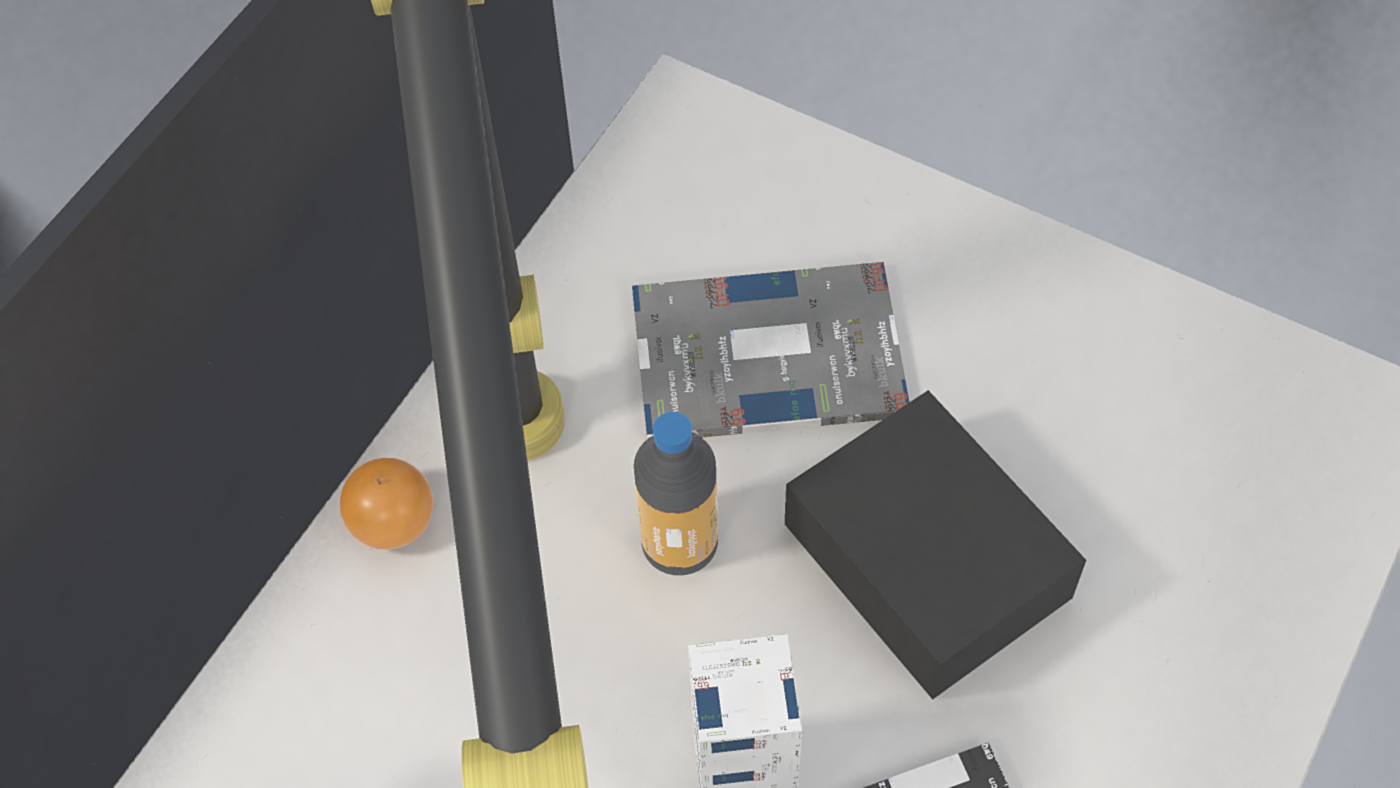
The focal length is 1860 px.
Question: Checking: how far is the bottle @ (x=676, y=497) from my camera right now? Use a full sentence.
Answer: From where the picture was taken, the bottle @ (x=676, y=497) is about 1.47 meters away.

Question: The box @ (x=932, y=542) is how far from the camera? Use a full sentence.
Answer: Relative to the camera, the box @ (x=932, y=542) sits at a depth of 1.51 meters.

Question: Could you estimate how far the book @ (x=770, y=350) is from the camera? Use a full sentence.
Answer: The distance from the camera to the book @ (x=770, y=350) is 1.69 meters.

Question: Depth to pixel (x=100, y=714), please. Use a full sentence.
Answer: From where the picture was taken, pixel (x=100, y=714) is about 1.72 meters away.

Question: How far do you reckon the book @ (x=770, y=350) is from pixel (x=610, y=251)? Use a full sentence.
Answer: A straight line from the book @ (x=770, y=350) to pixel (x=610, y=251) would be 0.19 meters long.

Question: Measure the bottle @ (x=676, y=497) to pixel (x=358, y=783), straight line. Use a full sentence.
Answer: In the real scene, the bottle @ (x=676, y=497) and pixel (x=358, y=783) are separated by 0.35 meters, point to point.

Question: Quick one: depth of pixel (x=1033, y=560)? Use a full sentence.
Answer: From the viewpoint of this photo, pixel (x=1033, y=560) is 1.50 meters away.

